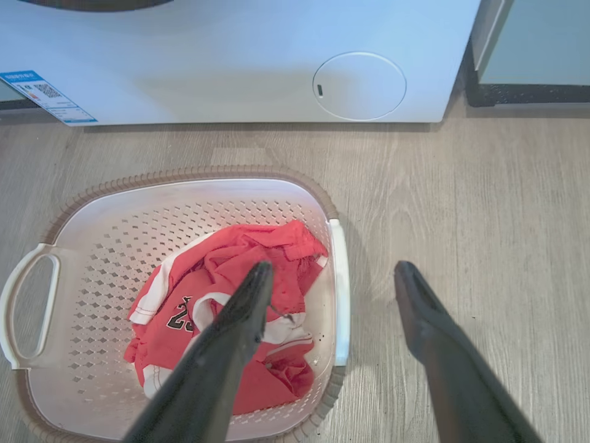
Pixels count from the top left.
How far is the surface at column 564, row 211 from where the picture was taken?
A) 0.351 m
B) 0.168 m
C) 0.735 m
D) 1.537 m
A
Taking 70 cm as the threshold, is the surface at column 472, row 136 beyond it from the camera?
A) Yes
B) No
B
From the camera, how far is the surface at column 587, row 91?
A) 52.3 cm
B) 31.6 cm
B
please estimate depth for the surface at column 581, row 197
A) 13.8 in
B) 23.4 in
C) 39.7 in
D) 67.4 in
A
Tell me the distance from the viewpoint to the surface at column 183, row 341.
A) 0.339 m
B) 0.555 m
A
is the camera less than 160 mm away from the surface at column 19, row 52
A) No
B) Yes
A
